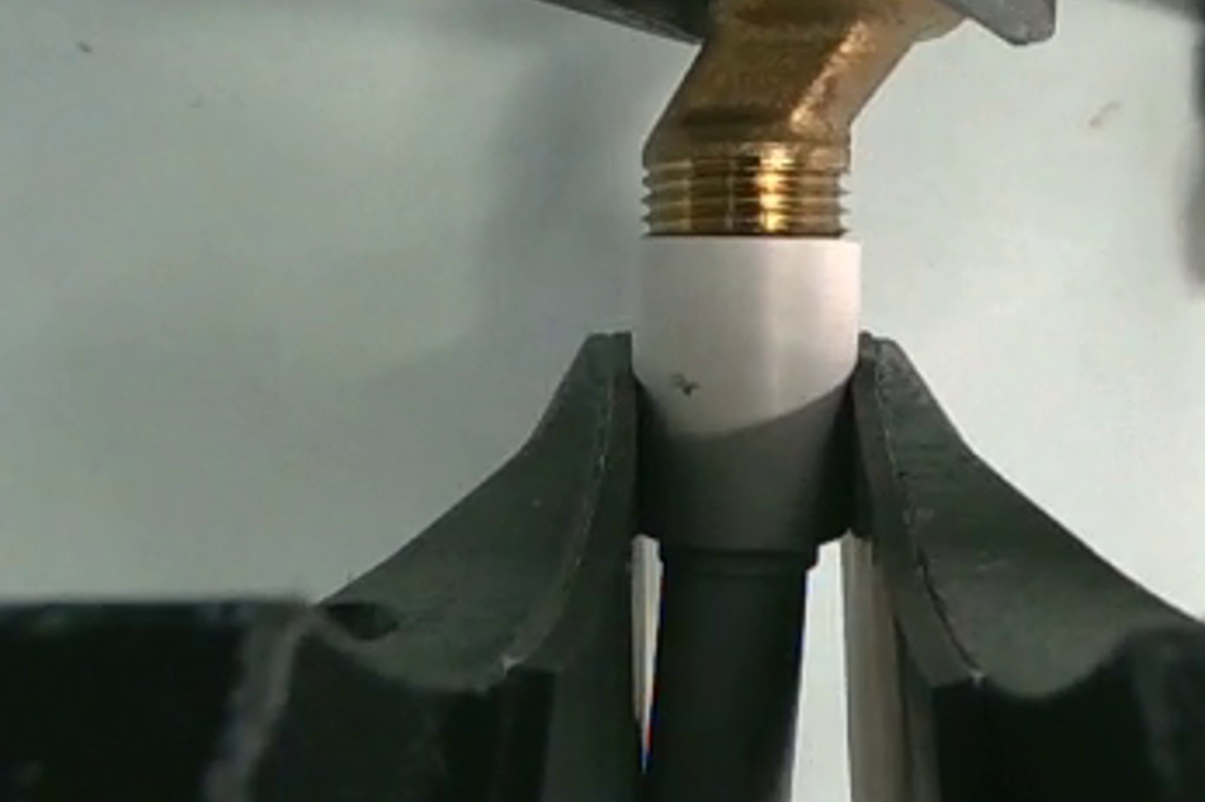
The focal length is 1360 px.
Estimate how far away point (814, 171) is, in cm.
12.4
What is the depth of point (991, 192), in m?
0.216
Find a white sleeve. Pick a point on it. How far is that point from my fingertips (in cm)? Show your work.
Where the fingertips would meet: pixel (754, 369), depth: about 14.9 cm
White sleeve: pixel (751, 303), depth: about 12.0 cm
Ahead = object depth - fingertip depth = 12.0 - 14.9 = -2.9 cm
Right of the fingertips: about 0.0 cm
Down from the fingertips: about -0.9 cm
Distance = sqrt(ahead^2 + right^2 + down^2) = sqrt((-2.9)^2 + 0.0^2 + (-0.9)^2) = 3.0 cm
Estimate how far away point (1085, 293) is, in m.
0.229
